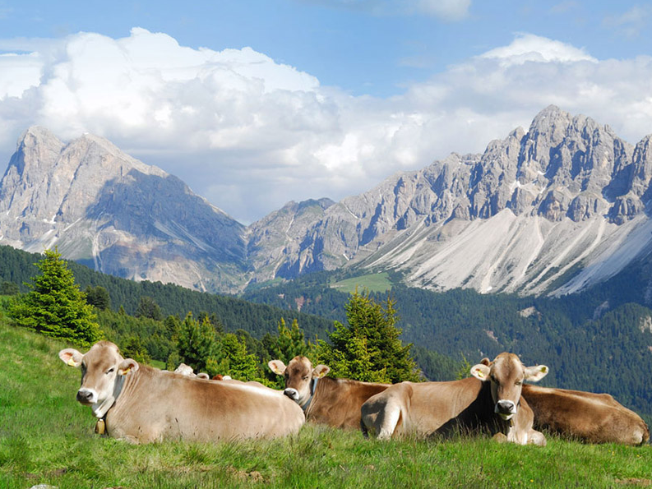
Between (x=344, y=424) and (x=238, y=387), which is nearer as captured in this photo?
(x=238, y=387)

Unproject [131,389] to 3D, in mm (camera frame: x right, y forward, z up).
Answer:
(-3984, 11070, -2975)

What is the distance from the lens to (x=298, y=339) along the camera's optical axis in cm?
4984

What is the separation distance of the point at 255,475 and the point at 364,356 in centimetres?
3381

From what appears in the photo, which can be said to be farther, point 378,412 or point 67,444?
point 378,412

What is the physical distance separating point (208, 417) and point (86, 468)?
143 inches

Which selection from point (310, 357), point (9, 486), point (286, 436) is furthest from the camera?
point (310, 357)

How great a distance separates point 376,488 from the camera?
653 cm

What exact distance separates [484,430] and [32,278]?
42974mm

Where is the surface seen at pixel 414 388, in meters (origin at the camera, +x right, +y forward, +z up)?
(2.21, 13.40, -3.58)

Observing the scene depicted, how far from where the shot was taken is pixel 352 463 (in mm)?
8385

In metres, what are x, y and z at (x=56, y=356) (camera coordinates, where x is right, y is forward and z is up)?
(-12.29, 24.55, -5.10)

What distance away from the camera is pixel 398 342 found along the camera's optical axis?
4242 cm

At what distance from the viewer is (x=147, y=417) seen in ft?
35.1

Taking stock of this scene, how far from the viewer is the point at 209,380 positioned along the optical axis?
11.6 m

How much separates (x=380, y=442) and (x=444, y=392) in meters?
3.25

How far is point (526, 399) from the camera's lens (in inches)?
576

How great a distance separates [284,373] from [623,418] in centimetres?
909

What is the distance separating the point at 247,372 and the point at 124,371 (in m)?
59.3

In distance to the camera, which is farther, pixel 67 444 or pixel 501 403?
pixel 501 403

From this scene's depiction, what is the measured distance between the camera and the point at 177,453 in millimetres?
8215

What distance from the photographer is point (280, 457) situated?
27.2ft

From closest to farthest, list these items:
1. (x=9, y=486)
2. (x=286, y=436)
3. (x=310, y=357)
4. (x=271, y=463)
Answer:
(x=9, y=486), (x=271, y=463), (x=286, y=436), (x=310, y=357)
